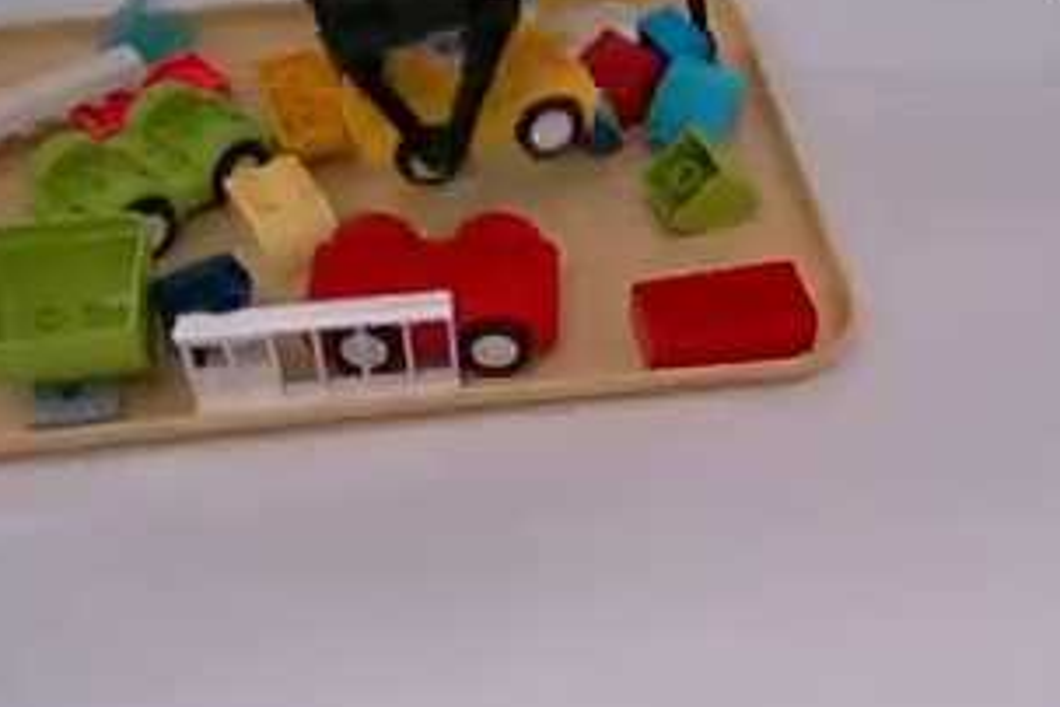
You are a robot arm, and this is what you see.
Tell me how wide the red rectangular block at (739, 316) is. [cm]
Somewhere near 4cm.
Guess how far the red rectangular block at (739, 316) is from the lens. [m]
The red rectangular block at (739, 316) sits about 0.51m away.
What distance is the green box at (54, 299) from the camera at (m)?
I'd estimate 0.50m.
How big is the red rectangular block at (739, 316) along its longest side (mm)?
That's around 66mm.
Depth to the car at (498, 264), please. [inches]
About 20in from the camera.
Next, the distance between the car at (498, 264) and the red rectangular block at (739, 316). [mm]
About 93mm, straight-line.
